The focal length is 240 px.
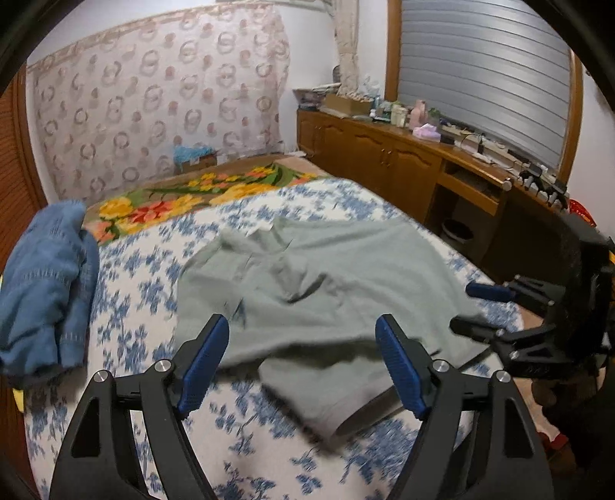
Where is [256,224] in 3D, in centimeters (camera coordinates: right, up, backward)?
(-6.7, 5.0, -34.3)

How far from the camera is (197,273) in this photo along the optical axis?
25.5cm

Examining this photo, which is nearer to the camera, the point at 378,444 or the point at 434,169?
the point at 378,444

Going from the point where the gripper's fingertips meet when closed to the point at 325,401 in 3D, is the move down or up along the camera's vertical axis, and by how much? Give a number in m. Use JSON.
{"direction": "down", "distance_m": 0.075}

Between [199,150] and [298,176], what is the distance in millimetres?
1000

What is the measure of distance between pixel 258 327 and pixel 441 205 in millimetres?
1378

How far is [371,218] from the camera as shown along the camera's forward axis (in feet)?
1.20

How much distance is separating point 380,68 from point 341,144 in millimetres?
779

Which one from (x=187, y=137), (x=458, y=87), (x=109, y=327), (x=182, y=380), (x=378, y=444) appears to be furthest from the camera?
(x=187, y=137)

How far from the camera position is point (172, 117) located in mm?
1407

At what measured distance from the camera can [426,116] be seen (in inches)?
45.60

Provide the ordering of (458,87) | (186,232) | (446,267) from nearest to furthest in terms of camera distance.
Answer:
(446,267) < (186,232) < (458,87)

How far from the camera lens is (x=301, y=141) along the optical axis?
80.61 inches

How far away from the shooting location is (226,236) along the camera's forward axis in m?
0.31

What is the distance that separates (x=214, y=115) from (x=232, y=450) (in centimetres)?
204.4

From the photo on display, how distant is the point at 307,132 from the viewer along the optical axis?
1908 millimetres

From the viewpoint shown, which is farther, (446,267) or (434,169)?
(434,169)

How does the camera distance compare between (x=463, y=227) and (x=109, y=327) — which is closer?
(x=109, y=327)

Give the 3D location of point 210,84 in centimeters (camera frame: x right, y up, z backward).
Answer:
(-71.6, 136.6, -139.4)

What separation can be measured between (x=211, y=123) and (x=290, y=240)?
5.968 ft

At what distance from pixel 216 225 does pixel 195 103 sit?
174.7 centimetres

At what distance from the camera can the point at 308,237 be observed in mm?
315

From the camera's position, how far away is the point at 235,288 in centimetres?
23.8

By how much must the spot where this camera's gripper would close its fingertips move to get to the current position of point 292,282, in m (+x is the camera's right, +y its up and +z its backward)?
(-0.009, 0.011, -0.107)

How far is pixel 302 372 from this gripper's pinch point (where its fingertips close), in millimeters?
77

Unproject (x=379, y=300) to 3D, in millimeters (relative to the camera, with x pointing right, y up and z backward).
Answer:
(81, -44, -238)

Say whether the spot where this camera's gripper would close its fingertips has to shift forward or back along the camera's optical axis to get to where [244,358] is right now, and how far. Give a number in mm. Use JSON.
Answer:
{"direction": "forward", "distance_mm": 53}
